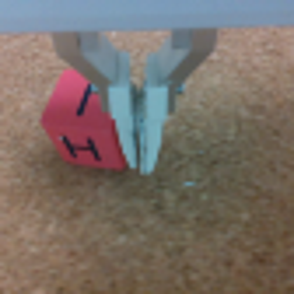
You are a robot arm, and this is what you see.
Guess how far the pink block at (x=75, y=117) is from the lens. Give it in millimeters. Approximately 160 millimeters.
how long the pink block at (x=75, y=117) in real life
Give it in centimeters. My estimate is 4.3 centimeters.
